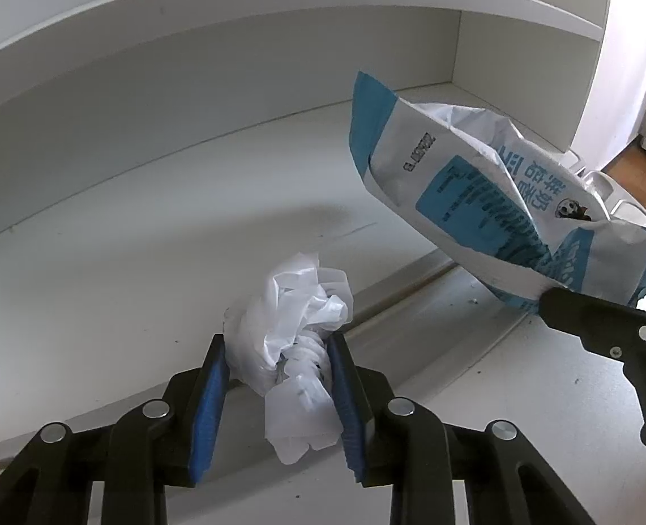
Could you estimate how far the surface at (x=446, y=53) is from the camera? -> 12 inches.
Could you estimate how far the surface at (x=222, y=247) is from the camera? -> 6 inches.
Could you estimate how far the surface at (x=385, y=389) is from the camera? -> 3 inches.
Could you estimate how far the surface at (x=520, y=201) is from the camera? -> 4 inches.
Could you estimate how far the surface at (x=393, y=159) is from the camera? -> 5 inches.
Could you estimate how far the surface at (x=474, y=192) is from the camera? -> 5 inches.
